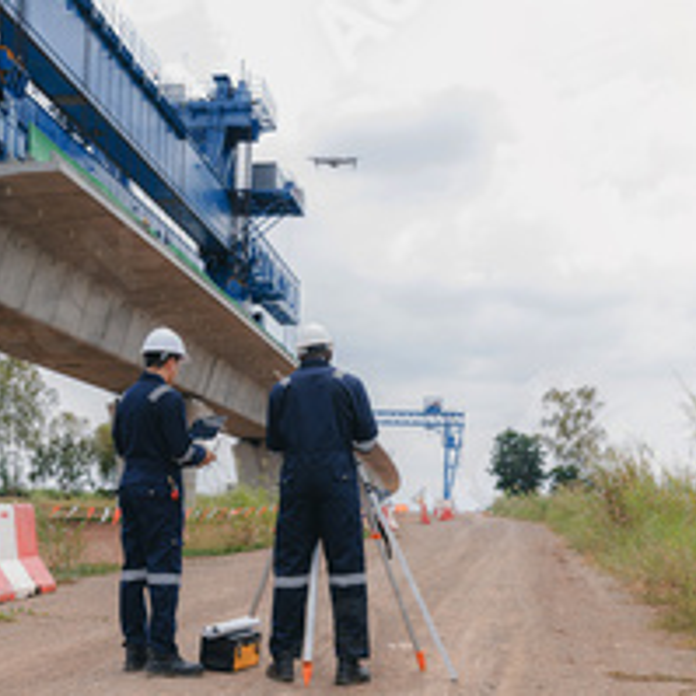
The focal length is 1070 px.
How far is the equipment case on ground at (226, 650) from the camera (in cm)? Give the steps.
Opposite edges: (199, 656), (260, 647)
Actual size ≈ 41.8 cm
Size in pixels = √((260 - 199)² + (656 - 647)²) = 62 px
Distance from the camera = focal length × actual size / size in pixels = 1070 × 41.8 / 62 = 721.4 cm
